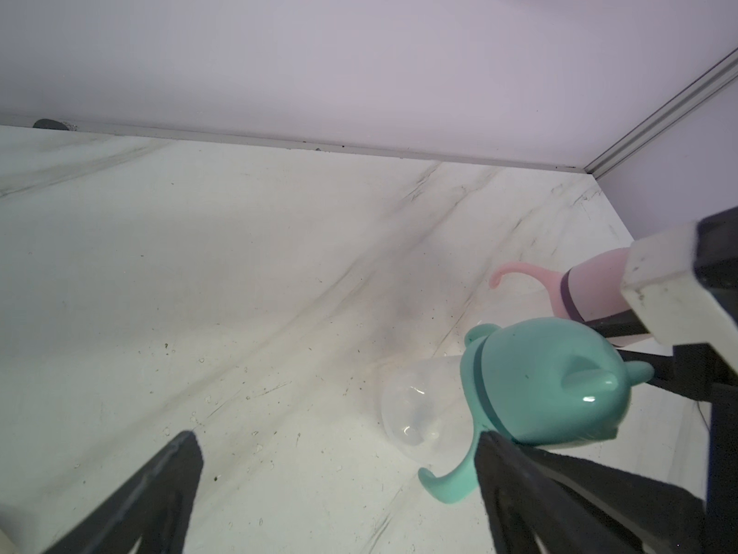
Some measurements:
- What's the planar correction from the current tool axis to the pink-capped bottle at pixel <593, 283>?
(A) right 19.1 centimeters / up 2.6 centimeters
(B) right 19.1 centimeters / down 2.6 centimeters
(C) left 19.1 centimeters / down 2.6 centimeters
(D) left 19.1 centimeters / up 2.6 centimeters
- (B) right 19.1 centimeters / down 2.6 centimeters
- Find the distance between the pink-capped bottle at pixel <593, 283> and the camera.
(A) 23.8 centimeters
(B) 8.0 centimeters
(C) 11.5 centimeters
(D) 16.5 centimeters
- (A) 23.8 centimeters
